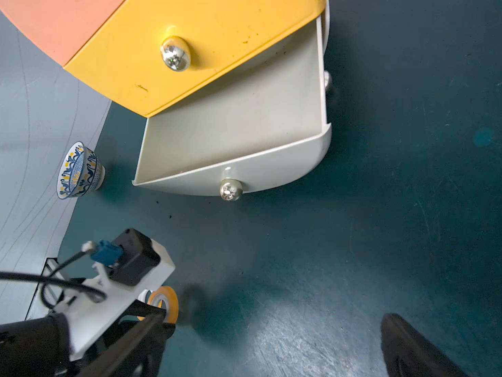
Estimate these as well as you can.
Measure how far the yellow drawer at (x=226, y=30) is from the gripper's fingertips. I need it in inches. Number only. 7.7
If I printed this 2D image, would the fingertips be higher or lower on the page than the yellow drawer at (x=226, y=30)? lower
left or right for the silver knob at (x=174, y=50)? left
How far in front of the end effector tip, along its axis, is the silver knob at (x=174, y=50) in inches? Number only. 5.8
